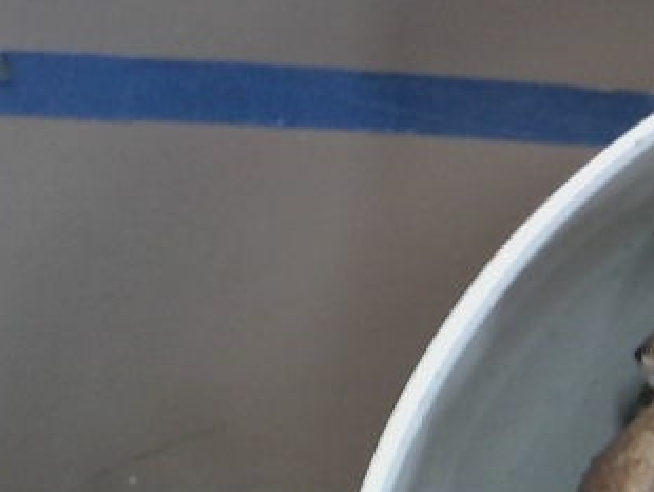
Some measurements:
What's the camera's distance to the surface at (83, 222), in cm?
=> 16.0 centimetres
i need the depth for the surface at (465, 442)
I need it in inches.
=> 6.9 inches
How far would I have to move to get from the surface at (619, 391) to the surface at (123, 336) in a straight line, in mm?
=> 92 millimetres
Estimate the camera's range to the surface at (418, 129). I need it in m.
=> 0.170 metres
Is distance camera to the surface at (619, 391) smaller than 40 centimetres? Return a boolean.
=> true
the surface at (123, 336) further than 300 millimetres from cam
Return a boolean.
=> false
